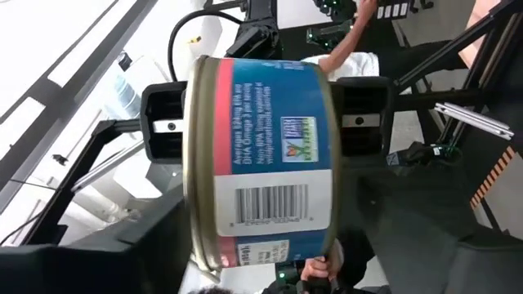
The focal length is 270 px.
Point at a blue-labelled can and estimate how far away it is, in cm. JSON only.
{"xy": [261, 155], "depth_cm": 9.2}
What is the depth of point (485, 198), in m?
2.016
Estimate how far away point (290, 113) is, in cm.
9.6
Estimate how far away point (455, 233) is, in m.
0.062
